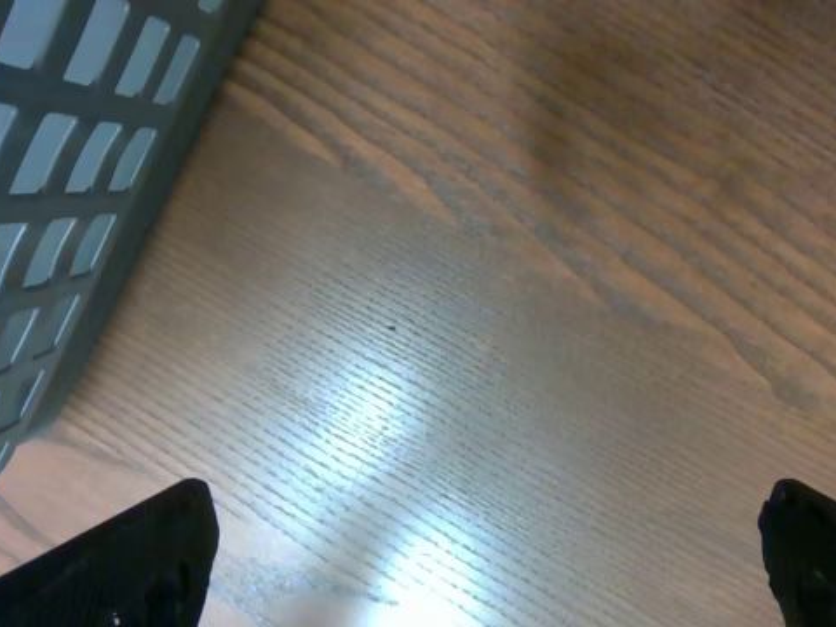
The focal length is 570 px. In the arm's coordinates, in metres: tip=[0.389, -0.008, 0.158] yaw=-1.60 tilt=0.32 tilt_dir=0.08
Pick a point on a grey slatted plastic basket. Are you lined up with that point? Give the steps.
Grey slatted plastic basket: at (70, 84)
Spot straight below the gripper: (494, 338)
Offset right in the picture ≈ -0.117 m
Offset up in the picture ≈ 0.088 m
Picture right, in the arm's axes = (cos(yaw), sin(yaw)) = (cos(-1.60), sin(-1.60)) = (-0.029, -1.000)
Picture up, in the arm's axes = (-sin(yaw), cos(yaw)) = (1.000, -0.029)
Move = offset right × picture right + offset up × picture up = -0.117 × (-0.029, -1.000) + 0.088 × (1.000, -0.029) = (0.091, 0.114) m
Goal = tip + move = (0.389, -0.008) + (0.091, 0.114) = (0.480, 0.106) m
Length of the move = √(0.091² + 0.114²) = 0.146 m
Lined up (within 0.02 m)? 0.146 ≥ 0.02, so no
